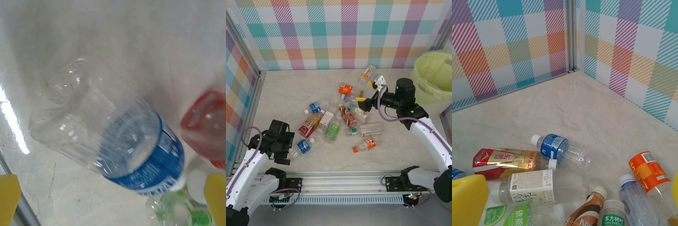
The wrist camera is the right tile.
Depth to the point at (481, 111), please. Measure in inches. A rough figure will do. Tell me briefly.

Depth: 26 inches.

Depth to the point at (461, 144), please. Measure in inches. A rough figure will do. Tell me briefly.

Depth: 21 inches.

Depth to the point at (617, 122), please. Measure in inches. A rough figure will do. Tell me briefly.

Depth: 23 inches.

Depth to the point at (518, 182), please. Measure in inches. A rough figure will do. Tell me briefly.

Depth: 14 inches.

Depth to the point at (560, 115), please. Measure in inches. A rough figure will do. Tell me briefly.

Depth: 24 inches.

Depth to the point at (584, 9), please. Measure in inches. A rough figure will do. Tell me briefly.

Depth: 28 inches.

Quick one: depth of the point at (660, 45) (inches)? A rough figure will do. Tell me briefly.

20 inches from the camera.

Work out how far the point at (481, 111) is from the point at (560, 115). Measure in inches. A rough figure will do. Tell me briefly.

Looks like 11 inches.

